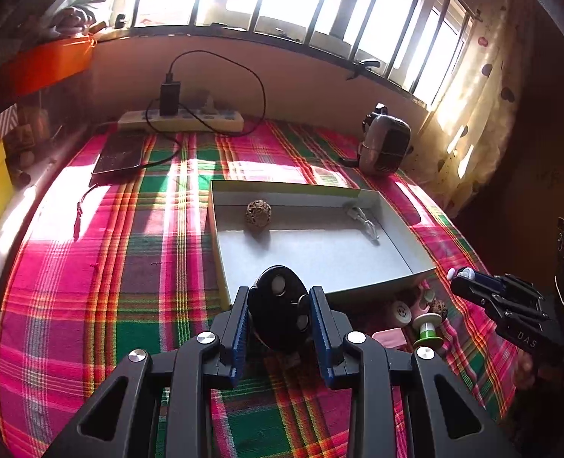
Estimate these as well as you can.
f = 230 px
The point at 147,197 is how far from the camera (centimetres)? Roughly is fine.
Its depth is about 24 centimetres.

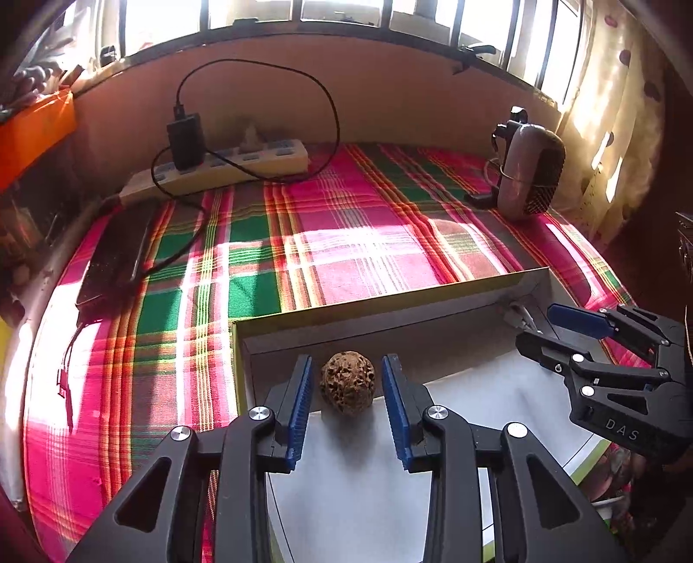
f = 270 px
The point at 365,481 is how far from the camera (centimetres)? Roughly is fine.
Its depth is about 11 centimetres.

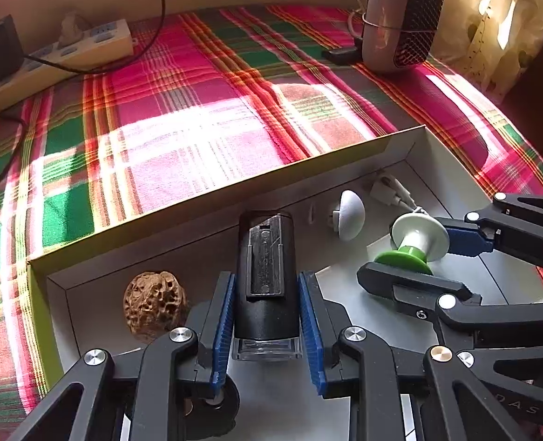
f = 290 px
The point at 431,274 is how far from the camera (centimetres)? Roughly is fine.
Its depth is about 12 centimetres.

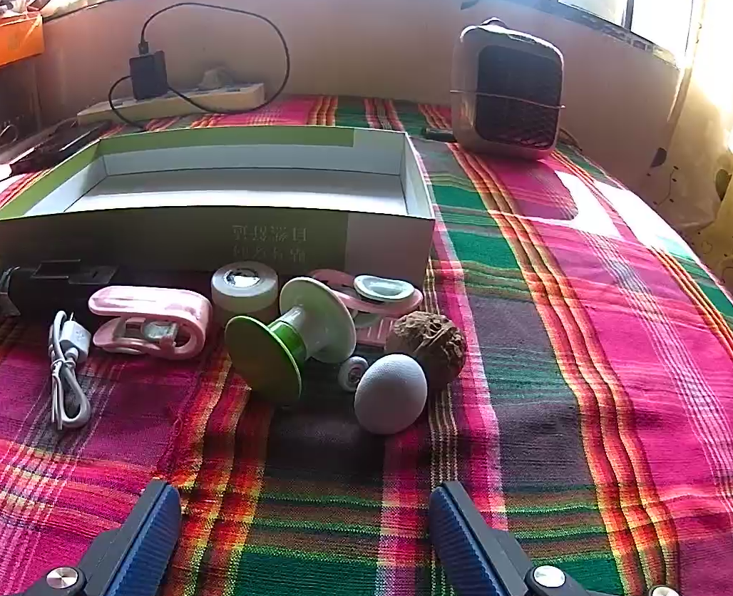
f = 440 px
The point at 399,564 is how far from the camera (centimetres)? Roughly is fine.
Its depth is about 10 centimetres.

